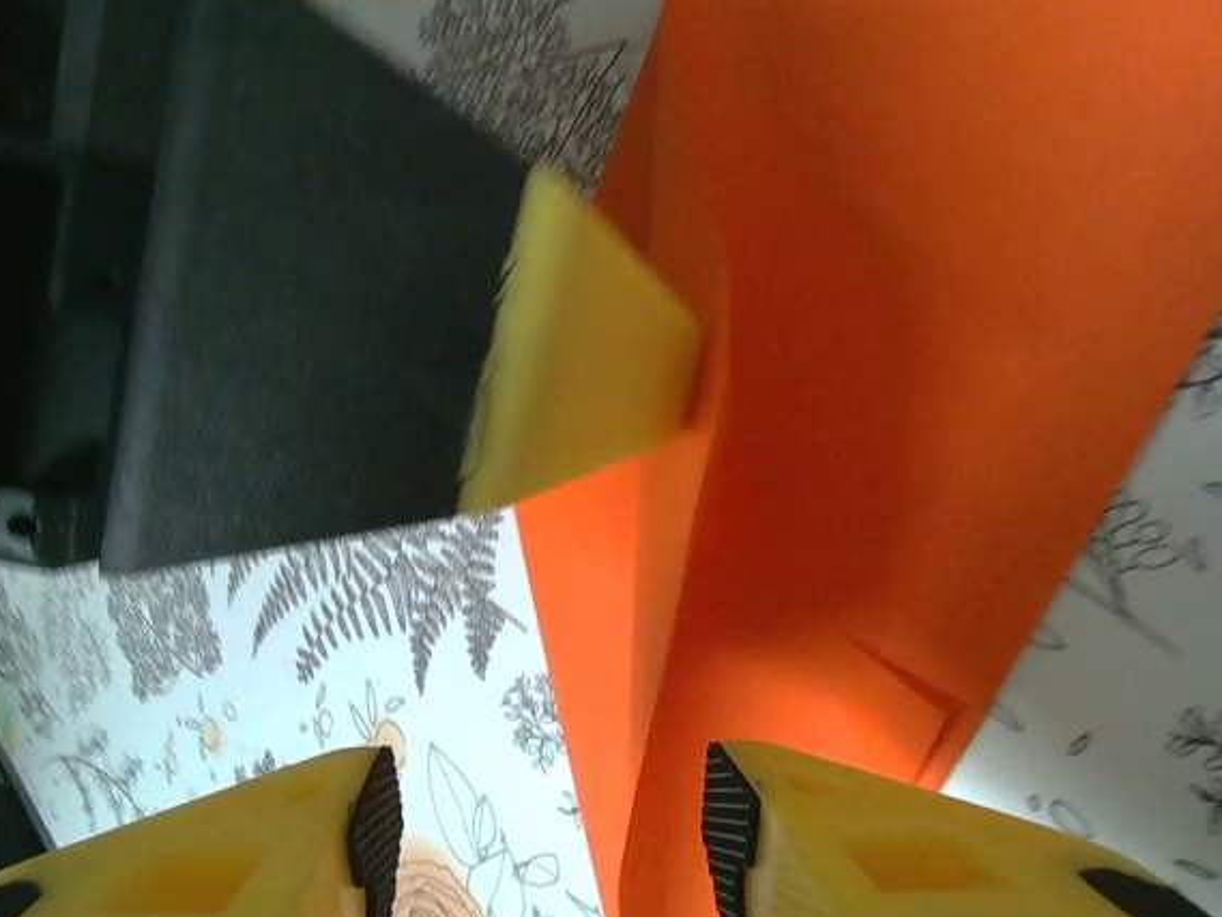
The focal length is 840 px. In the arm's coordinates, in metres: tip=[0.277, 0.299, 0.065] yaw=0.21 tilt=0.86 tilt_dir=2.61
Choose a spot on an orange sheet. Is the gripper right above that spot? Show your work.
Orange sheet: pixel (920, 175)
Where the gripper would land: (758, 711)
Offset right in the picture ≈ 0.029 m
Offset up in the picture ≈ 0.079 m
Picture right, in the arm's axes = (cos(yaw), sin(yaw)) = (cos(0.21), sin(0.21)) = (0.978, 0.208)
Picture up, in the arm's axes = (-sin(yaw), cos(yaw)) = (-0.208, 0.978)
Move = offset right · picture right + offset up · picture up = 0.029 · (0.978, 0.208) + 0.079 · (-0.208, 0.978) = (0.012, 0.083) m
Target = tip + move = (0.277, 0.299) + (0.012, 0.083) = (0.289, 0.382) m
Length of the move = √(0.012² + 0.083²) = 0.084 m
Lined up (within 0.02 m)? 0.084 ≥ 0.02, so no
